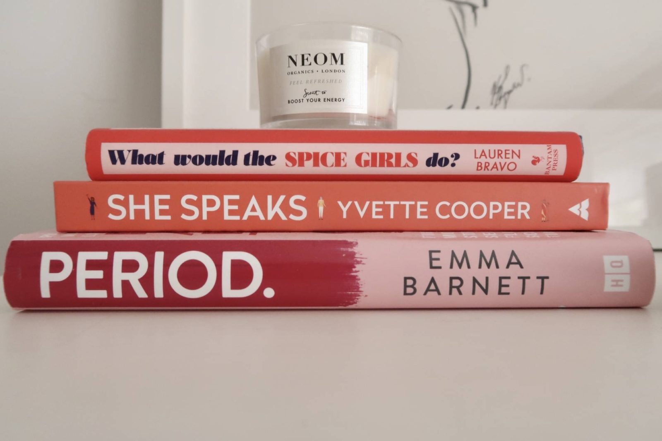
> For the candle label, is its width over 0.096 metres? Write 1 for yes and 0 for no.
0
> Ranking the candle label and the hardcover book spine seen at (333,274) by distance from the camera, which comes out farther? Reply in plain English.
It's the candle label.
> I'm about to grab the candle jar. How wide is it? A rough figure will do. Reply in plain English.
That'd be about 0.06 metres.
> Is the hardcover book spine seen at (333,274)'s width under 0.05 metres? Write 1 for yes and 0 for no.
1
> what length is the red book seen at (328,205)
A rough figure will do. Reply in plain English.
I'd put the red book seen at (328,205) at 0.20 metres.
